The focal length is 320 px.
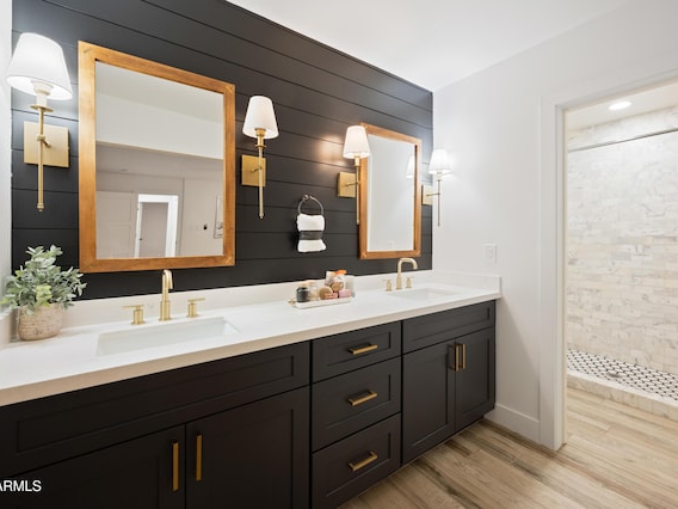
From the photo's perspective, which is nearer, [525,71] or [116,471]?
[116,471]

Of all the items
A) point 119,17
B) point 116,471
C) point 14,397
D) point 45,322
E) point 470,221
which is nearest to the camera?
point 14,397

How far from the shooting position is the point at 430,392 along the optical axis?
1.78 metres

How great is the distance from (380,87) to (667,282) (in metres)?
3.00

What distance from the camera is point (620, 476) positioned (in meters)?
1.70

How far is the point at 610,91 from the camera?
173 cm

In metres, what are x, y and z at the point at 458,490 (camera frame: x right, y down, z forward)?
(0.60, 1.18, 1.60)

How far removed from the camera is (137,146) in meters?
1.44

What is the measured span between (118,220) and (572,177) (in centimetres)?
406

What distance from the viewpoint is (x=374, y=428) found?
1.52 metres

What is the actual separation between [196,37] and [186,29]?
49 mm

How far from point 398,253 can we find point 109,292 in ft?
5.87

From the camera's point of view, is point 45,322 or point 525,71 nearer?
point 45,322

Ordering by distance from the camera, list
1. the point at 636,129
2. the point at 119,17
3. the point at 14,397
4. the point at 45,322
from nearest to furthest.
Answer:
the point at 14,397 → the point at 45,322 → the point at 119,17 → the point at 636,129

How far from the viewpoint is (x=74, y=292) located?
1.31m

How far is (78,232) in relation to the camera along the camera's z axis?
132cm

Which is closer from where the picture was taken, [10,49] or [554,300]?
[10,49]

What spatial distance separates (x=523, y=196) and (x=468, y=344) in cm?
103

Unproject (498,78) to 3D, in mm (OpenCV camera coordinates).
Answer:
(1116, -1231, 2239)

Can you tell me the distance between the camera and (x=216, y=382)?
108cm

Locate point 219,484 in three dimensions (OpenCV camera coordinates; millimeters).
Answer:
(-408, 783, 1092)

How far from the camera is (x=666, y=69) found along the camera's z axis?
1.54m

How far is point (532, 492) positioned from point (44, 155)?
8.67ft
